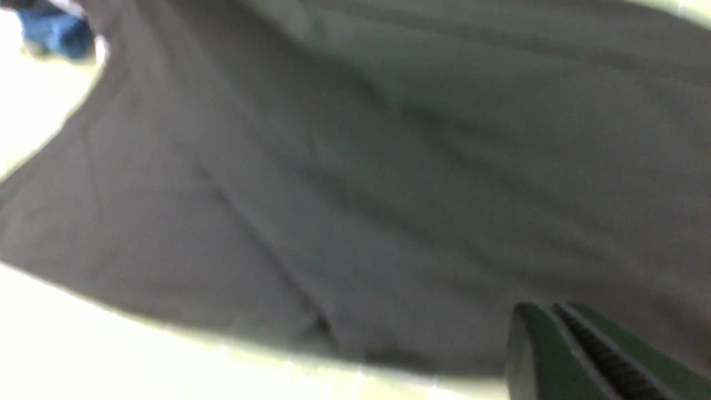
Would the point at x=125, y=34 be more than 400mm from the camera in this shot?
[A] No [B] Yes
[B]
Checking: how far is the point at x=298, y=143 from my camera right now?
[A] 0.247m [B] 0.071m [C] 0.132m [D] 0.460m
[D]
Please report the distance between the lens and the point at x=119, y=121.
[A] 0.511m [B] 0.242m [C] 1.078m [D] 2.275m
[A]
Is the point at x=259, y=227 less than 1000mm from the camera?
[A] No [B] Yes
[B]
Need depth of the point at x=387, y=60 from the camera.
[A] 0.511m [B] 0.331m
[A]
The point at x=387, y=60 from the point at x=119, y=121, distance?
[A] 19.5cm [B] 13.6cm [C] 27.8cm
[C]
